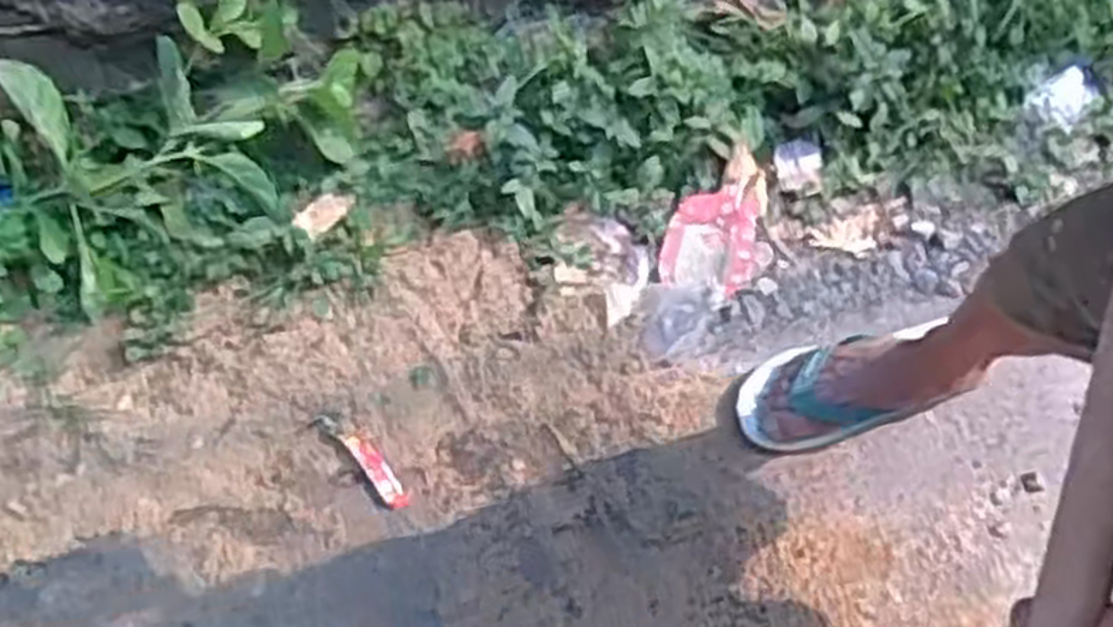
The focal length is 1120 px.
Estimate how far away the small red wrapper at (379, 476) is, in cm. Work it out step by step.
Endpoints: (352, 435), (402, 507)
Physical size ≈ 9.5 cm
Size in the image = √((402 - 352)² + (507 - 435)²) = 88 px
Depth = focal length × physical size / size in the image = 1120 × 9.5 / 88 = 120.9 cm
